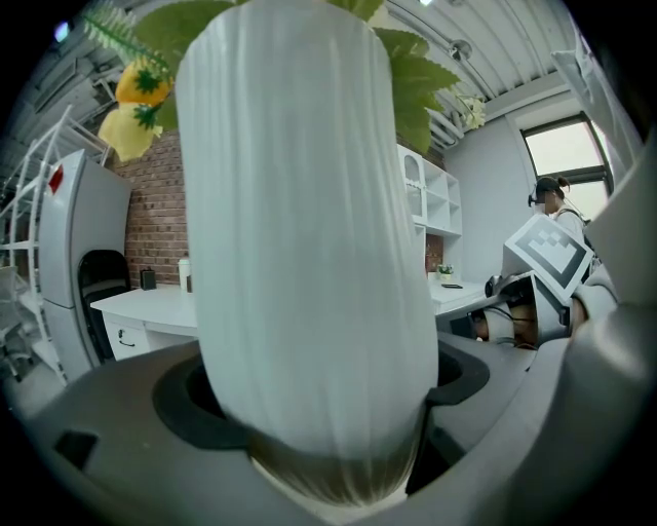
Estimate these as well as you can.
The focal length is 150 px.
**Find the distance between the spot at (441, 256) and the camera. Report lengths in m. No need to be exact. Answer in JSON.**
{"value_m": 1.72}

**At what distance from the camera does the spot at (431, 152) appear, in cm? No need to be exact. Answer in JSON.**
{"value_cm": 176}

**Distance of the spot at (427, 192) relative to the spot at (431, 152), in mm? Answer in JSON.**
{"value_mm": 1237}

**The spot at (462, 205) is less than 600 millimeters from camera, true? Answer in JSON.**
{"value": false}

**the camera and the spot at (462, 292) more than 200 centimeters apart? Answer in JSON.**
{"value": false}

